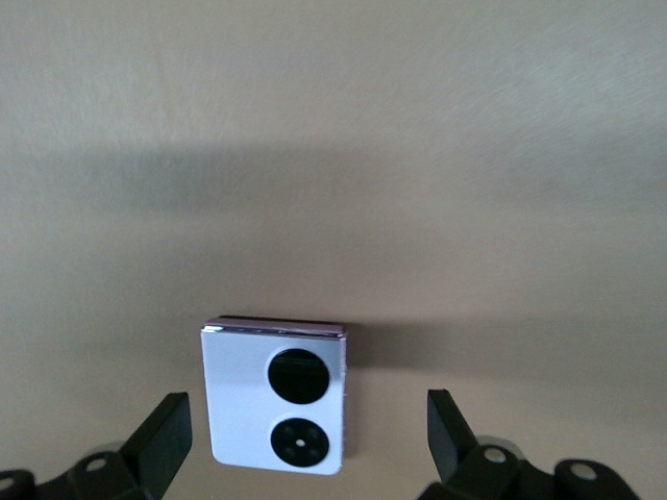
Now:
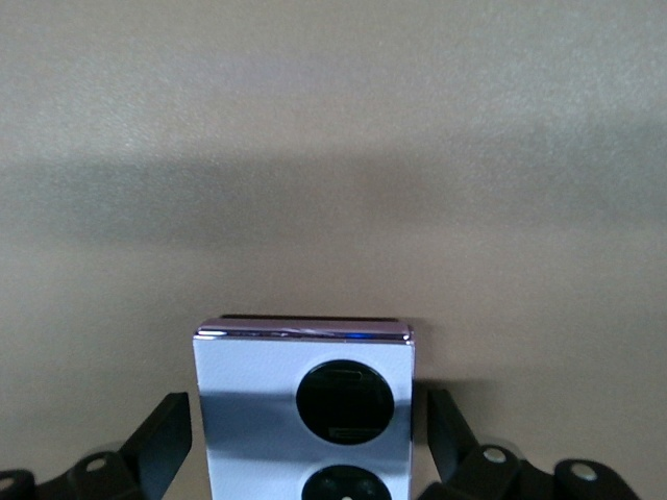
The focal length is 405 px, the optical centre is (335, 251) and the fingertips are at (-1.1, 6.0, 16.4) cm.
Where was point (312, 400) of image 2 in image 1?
[277, 374]
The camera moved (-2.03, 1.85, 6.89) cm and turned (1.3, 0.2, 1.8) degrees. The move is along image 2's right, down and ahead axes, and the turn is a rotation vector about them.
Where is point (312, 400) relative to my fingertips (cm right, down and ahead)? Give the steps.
In image 1: (277, 374)
Lens distortion: small
Without the rotation = (277, 374) rotated by (-1.3, -0.2, -1.8) degrees = (279, 386)
Disparity in x = 279 - 312 = -33 px
Pixels from centre = 279 - 335 = -56 px
Depth = (focal length * move right - pixels from centre * move ahead) / disparity = (405 * (-2.03) - (-56) * 6.89) / (-33) = (-822.15 - (-385.84)) / (-33) = -436.31 / (-33) = 13.2 cm
Right of the camera = (x - centre x) * depth / focal length = (312 - 335) * 13.2 / 405 = -0.7 cm
Down from the camera = (y - centre y) * depth / focal length = (400 - 251) * 13.2 / 405 = 4.9 cm
From the fingertips = (right, down, depth) - fingertips = (-0.7, 4.9, 13.2) - (-1.1, 6.0, 16.4) = (0.4, -1.1, -3.2) cm
Between the fingers? maybe
